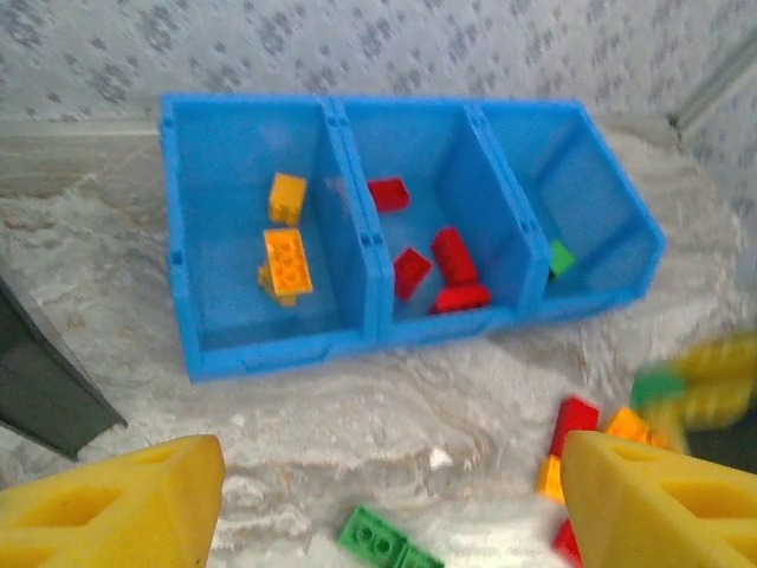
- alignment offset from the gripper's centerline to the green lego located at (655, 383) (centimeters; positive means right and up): (16.2, -10.4)
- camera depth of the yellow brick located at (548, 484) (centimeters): 41.0
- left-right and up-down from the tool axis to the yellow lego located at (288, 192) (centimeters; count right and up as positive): (-10.5, -4.8)
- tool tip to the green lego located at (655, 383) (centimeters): 25.0
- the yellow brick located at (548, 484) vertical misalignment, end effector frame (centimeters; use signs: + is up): -26.6
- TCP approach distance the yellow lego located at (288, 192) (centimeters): 40.2
